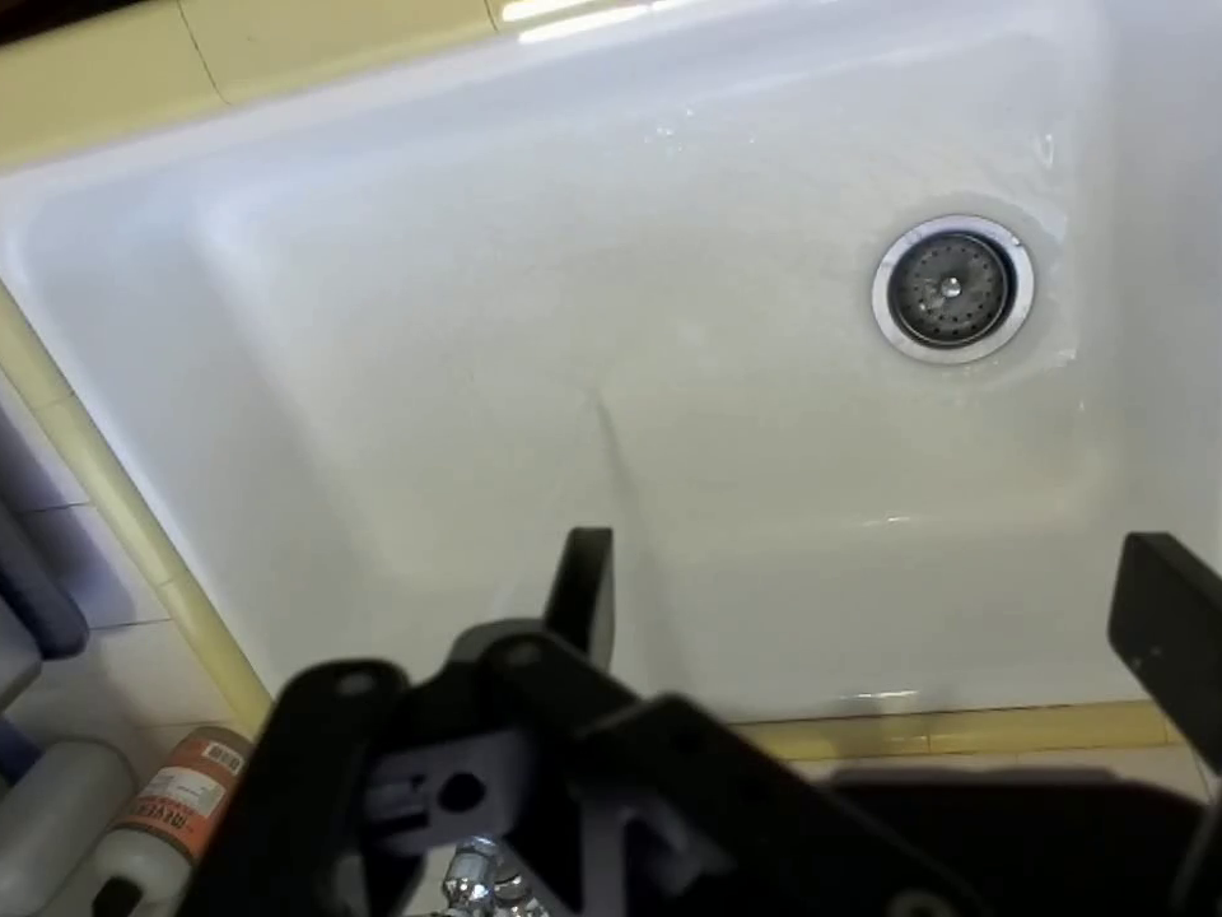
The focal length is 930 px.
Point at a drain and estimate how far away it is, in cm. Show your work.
Position in the image: (951, 294)
Opposite edges: (872, 290), (1031, 290)
Size in pixels = 1031 - 872 = 159 px
Real size: about 10.8 cm
Distance = focal length * real size / size in pixels = 930 * 10.8 / 159 = 63.2 cm
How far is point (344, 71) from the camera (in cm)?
46.3
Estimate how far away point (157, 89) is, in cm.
48.0
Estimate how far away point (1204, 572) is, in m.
0.138
